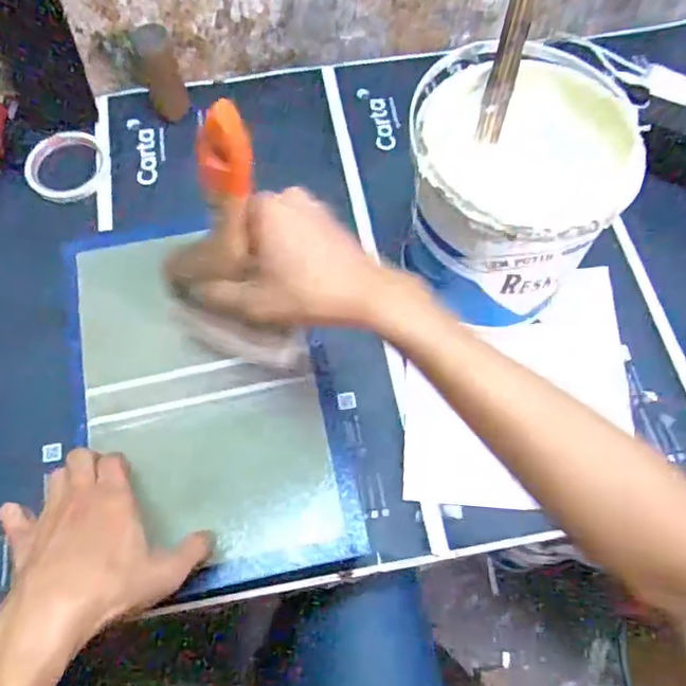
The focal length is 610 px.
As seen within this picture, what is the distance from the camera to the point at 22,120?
0.743 meters

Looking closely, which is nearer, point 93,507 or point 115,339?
point 93,507

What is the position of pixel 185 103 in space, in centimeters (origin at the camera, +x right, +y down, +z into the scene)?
(-19.9, -30.4, 77.9)

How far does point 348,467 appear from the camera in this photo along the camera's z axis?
57.8 cm

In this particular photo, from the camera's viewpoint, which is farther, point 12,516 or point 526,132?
point 526,132

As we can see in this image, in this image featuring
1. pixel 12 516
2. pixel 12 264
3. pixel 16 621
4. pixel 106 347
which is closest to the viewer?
pixel 16 621

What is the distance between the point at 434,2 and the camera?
767mm

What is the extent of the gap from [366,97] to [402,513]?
0.517 metres

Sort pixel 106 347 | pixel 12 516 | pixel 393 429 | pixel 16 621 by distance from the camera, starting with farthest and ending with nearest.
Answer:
1. pixel 393 429
2. pixel 106 347
3. pixel 12 516
4. pixel 16 621

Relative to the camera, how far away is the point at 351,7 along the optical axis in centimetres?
74.3

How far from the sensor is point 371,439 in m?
0.587

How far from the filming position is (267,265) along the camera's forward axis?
0.364 metres

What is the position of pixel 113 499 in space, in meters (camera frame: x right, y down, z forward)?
(-0.150, 0.102, 0.403)

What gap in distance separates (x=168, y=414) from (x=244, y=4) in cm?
51.1

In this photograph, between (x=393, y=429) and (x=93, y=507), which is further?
(x=393, y=429)

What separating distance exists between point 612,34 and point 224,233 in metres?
0.709

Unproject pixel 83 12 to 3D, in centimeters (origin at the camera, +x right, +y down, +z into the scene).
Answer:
(-29.1, -37.1, 68.9)

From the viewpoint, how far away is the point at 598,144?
20.56 inches

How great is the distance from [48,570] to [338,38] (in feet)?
2.259

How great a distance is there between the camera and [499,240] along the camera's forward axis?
1.578 feet

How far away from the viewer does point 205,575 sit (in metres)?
0.453

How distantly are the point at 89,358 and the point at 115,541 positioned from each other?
20.1cm

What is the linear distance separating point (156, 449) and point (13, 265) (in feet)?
1.150
